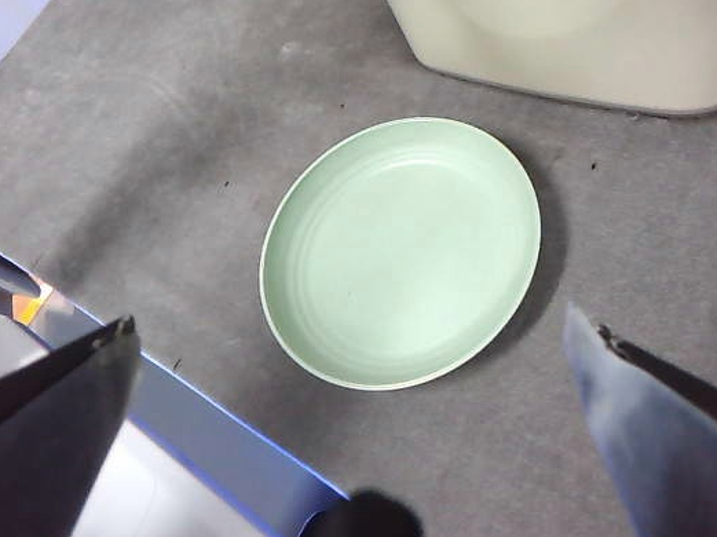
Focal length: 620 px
Aligning the TCP with the mint-green plate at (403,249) requires a shift to the right.
Aligning the TCP with the toaster requires a shift to the right.
Looking down the gripper's axis, the fingertips are behind the toaster by 24.2 cm.
The estimated depth of the mint-green plate from the camera is 42.9 cm.
